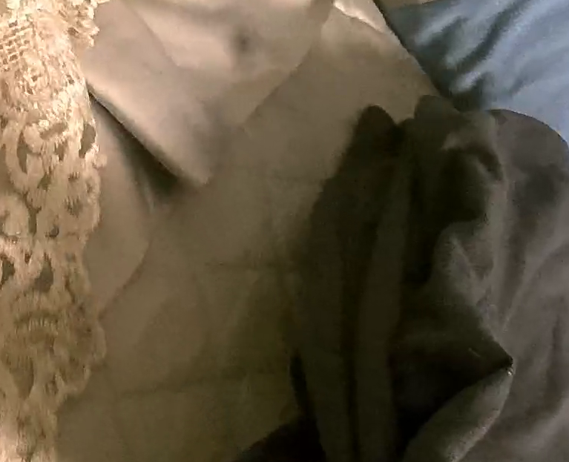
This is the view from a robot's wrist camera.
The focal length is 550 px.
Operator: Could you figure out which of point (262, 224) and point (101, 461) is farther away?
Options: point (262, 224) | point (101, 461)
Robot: point (262, 224)
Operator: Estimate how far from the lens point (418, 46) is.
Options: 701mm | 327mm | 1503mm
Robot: 327mm
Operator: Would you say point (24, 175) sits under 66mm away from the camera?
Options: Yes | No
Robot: No
